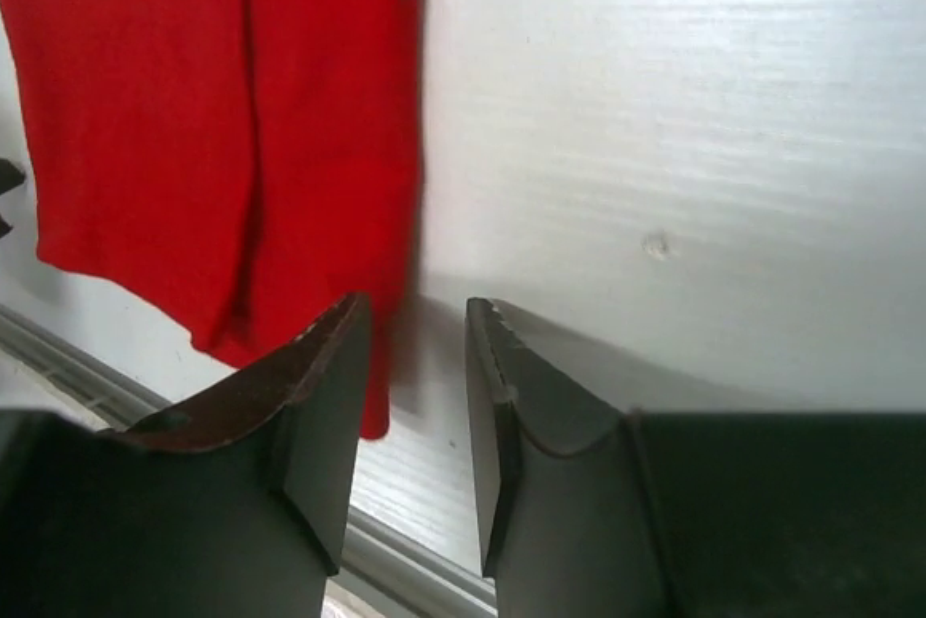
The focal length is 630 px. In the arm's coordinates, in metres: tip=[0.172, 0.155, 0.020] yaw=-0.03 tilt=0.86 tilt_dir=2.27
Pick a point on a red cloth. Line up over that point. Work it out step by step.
Red cloth: pixel (213, 18)
Where the gripper would land: (445, 299)
Gap right in the picture ≈ -0.078 m
Gap up in the picture ≈ 0.069 m
Picture right, in the arm's axes = (cos(yaw), sin(yaw)) = (cos(-0.03), sin(-0.03)) = (1.000, -0.030)
Picture up, in the arm's axes = (-sin(yaw), cos(yaw)) = (0.030, 1.000)
Move = gap right × picture right + gap up × picture up = -0.078 × (1.000, -0.030) + 0.069 × (0.030, 1.000) = (-0.076, 0.071) m
New position = tip + move = (0.172, 0.155) + (-0.076, 0.071) = (0.096, 0.226) m
Length of the move = √((-0.076)² + 0.071²) = 0.104 m
Lined up to begin with (within 0.02 m)? 0.104 ≥ 0.02, so no
